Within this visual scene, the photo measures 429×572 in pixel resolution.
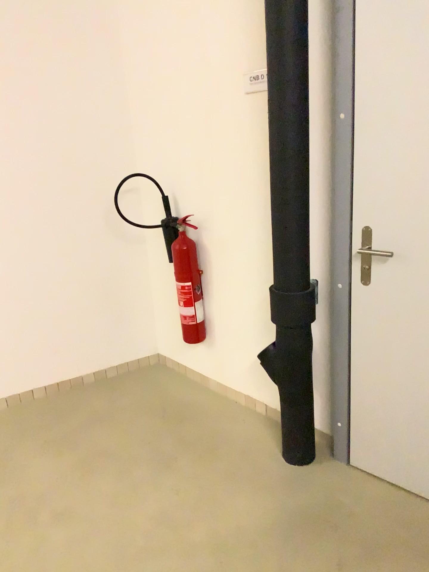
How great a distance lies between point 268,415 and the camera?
251 cm

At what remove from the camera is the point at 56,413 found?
2717 millimetres

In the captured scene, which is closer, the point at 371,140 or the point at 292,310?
the point at 371,140

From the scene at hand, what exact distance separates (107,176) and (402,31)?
71.5 inches

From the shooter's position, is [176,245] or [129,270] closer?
[176,245]

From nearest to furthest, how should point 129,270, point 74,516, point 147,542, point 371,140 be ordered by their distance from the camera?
point 371,140 → point 147,542 → point 74,516 → point 129,270

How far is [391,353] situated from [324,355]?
0.39 metres

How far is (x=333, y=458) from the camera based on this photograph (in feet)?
7.13

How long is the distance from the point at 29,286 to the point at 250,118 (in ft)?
5.12

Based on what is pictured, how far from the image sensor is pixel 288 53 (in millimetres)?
1659

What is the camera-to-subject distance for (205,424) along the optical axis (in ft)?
8.23

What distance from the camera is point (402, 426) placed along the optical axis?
1.88 metres

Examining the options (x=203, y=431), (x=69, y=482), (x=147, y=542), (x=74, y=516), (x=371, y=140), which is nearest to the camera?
(x=371, y=140)

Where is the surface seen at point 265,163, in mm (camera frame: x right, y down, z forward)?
(231, -515, 2096)

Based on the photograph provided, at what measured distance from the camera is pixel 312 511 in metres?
1.89

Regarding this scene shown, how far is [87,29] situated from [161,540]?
8.31 ft

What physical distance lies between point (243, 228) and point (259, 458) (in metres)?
1.10

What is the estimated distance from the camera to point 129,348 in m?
3.14

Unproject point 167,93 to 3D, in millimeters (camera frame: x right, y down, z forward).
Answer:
(-241, -976, 2490)

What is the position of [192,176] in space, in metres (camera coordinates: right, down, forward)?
(-0.11, -0.55, 2.52)

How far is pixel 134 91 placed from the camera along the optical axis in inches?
105

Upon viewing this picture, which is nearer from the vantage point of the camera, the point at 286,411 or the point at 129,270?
the point at 286,411

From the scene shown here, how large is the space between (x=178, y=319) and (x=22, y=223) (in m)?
1.02
